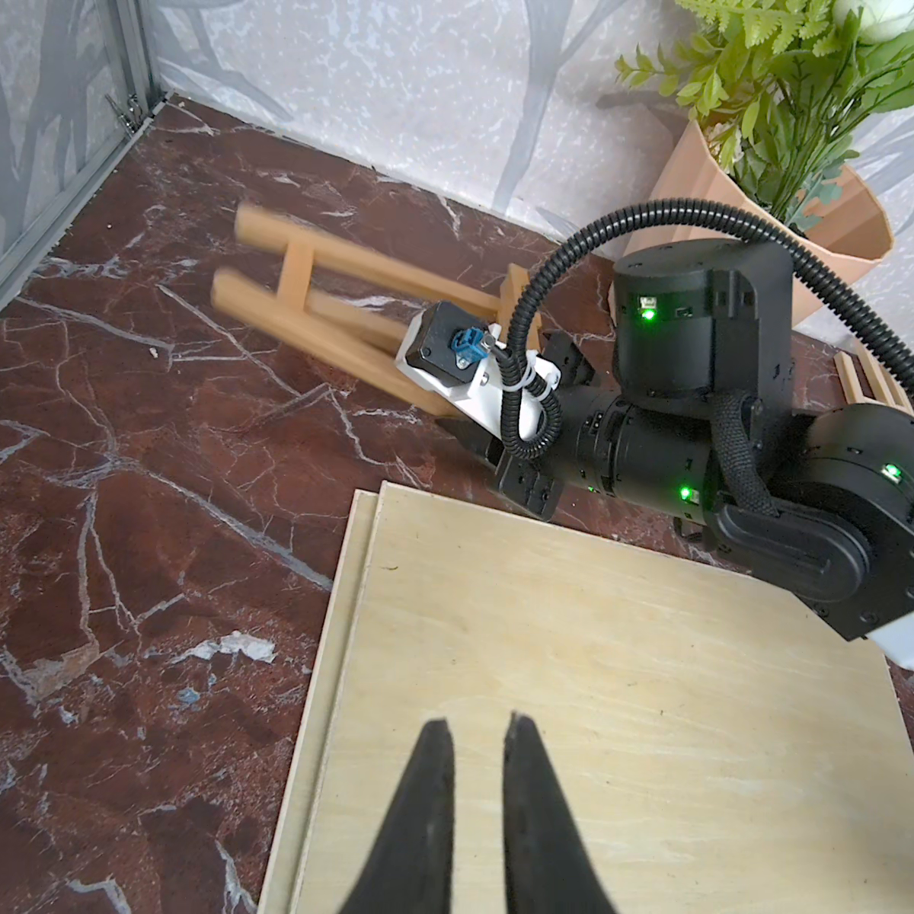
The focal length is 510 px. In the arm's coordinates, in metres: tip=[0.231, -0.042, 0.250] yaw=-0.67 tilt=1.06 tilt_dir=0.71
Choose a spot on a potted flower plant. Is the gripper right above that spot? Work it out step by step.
Potted flower plant: at (783, 71)
Spot straight below the gripper: (342, 777)
Offset right in the picture ~ 0.214 m
Offset up in the picture ~ 0.381 m
Picture right, in the arm's axes = (cos(yaw), sin(yaw)) = (cos(-0.67), sin(-0.67)) = (0.784, -0.621)
Picture up, in the arm's axes = (-sin(yaw), cos(yaw)) = (0.621, 0.784)
Move = offset right * picture right + offset up * picture up = 0.214 * (0.784, -0.621) + 0.381 * (0.621, 0.784) = (0.404, 0.166) m
Goal = tip + move = (0.231, -0.042) + (0.404, 0.166) = (0.635, 0.124) m
Length of the move = sqrt(0.404**2 + 0.166**2) = 0.437 m
Lined up (within 0.02 m)? 0.437 >= 0.02, so no
